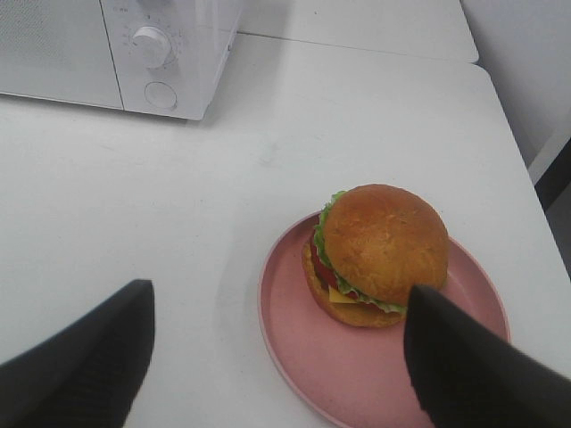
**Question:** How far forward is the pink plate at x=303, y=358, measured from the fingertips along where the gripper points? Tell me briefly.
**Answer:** 17.7 cm more.

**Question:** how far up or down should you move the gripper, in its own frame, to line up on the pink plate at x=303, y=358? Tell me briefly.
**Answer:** 16.6 cm down relative to the gripper axis.

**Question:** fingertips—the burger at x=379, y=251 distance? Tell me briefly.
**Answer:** roughly 20.9 cm

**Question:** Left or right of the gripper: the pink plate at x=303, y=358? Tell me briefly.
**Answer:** Right for the pink plate at x=303, y=358.

